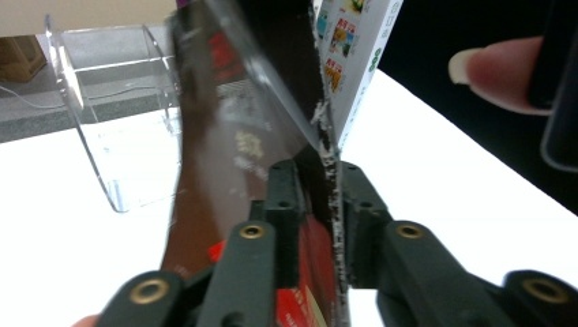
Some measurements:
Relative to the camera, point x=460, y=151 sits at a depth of 43.0 cm.
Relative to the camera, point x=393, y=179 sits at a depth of 37.4 cm.
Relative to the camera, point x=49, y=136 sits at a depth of 36.2 cm.
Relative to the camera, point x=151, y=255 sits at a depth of 26.9 cm.
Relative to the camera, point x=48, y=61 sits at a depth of 166.3 cm.
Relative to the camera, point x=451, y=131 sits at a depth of 46.4 cm.
